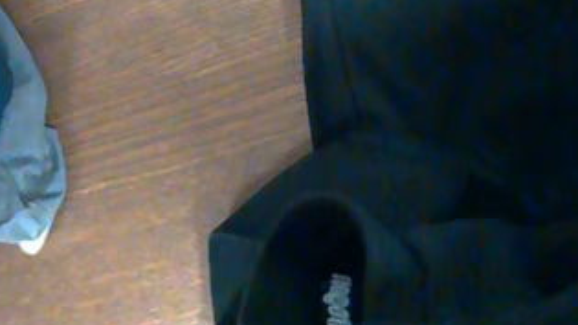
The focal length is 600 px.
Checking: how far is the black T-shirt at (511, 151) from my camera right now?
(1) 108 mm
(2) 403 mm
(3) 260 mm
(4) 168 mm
(3) 260 mm

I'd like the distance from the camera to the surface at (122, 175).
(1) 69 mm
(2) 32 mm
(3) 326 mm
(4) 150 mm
(3) 326 mm

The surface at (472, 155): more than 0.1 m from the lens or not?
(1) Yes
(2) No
(1) Yes

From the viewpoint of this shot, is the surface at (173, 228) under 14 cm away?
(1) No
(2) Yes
(1) No

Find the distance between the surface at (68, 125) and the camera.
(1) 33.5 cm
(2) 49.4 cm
(1) 33.5 cm

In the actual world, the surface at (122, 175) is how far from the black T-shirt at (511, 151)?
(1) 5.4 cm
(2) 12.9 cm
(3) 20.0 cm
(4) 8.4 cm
(3) 20.0 cm

